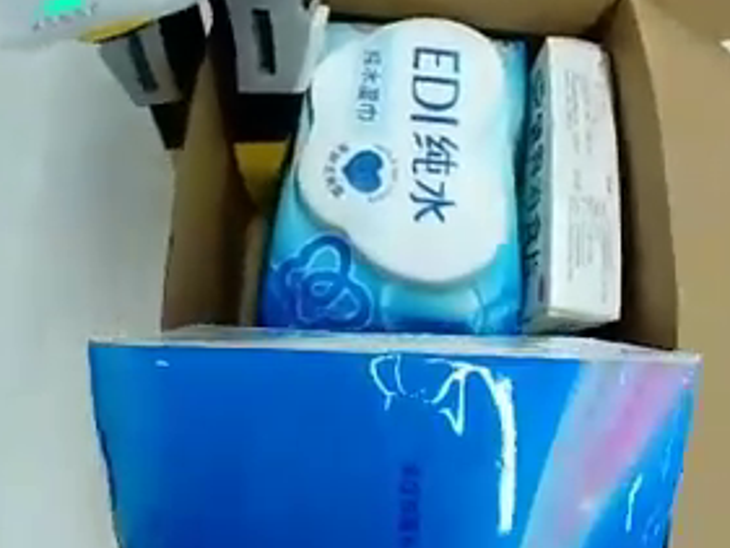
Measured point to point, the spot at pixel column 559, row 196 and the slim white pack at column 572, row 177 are 0.010 m apart.
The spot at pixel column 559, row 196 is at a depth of 0.184 m.
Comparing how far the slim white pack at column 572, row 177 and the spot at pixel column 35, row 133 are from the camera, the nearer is the slim white pack at column 572, row 177.
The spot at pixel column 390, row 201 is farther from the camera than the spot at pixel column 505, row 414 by 0.115 m.
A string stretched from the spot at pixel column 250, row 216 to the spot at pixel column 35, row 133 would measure 0.144 m.
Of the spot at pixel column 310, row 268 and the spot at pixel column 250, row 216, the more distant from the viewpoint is the spot at pixel column 250, row 216.
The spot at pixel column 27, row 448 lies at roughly 0.221 m from the camera.
